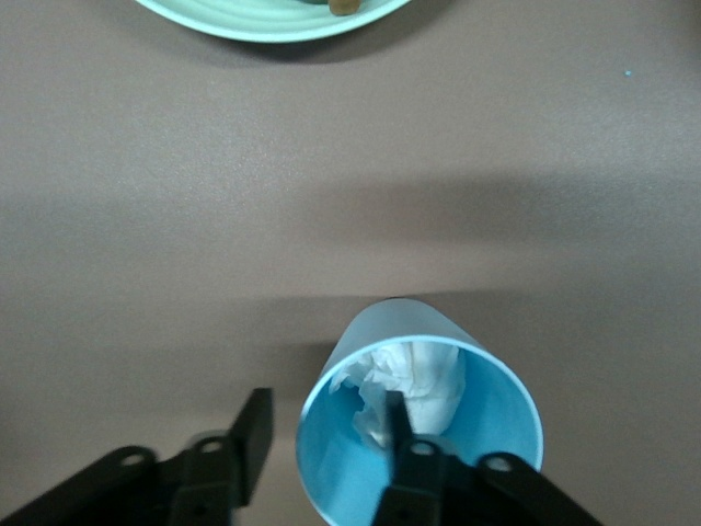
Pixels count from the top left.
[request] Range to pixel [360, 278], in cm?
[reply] Roughly 20.6 centimeters.
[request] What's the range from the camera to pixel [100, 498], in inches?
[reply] Roughly 3.7 inches.
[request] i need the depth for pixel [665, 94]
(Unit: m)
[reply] Roughly 0.187 meters.
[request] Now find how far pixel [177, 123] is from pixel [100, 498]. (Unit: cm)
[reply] Roughly 15.7 centimeters.
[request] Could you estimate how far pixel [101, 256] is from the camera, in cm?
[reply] Roughly 20.8 centimeters.
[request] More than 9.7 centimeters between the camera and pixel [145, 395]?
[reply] Yes.
